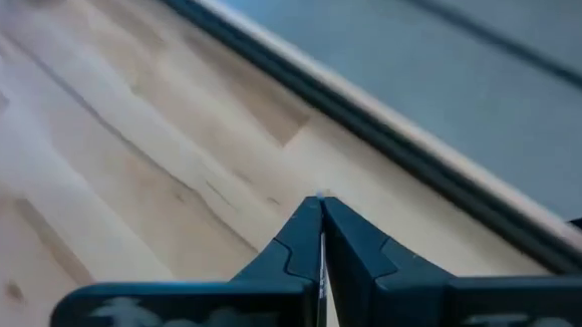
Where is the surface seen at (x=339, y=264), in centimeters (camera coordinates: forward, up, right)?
(8.4, -2.6, 1.2)

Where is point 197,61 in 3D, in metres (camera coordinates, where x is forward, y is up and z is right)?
(0.331, 0.104, -0.095)

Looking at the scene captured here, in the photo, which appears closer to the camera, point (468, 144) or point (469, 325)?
point (469, 325)

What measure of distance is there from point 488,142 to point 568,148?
280 mm

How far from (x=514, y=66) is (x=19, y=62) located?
1523mm

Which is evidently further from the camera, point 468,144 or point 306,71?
point 468,144

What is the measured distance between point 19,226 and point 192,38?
9.19 inches

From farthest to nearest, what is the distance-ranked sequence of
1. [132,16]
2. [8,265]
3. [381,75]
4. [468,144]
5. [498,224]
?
[381,75] → [468,144] → [132,16] → [8,265] → [498,224]

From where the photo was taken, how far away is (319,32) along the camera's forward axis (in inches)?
54.73

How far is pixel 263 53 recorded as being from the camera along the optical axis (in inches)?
12.46

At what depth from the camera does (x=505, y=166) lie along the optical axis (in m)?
1.116

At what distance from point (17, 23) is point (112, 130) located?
19.9 cm

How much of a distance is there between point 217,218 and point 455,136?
1.119 m

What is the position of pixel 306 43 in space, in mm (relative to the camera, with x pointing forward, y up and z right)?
(1374, 509, 66)

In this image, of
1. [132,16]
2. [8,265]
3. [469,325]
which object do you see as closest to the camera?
[469,325]

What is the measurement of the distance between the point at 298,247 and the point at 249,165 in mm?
219

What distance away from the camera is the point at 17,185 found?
0.961ft

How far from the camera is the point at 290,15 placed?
4.718 ft

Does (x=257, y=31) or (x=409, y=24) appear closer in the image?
(x=257, y=31)

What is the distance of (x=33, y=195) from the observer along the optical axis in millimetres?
289

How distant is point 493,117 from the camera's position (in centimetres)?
119.0

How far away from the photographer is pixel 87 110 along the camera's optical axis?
0.318 metres

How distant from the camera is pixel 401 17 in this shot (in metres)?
1.393
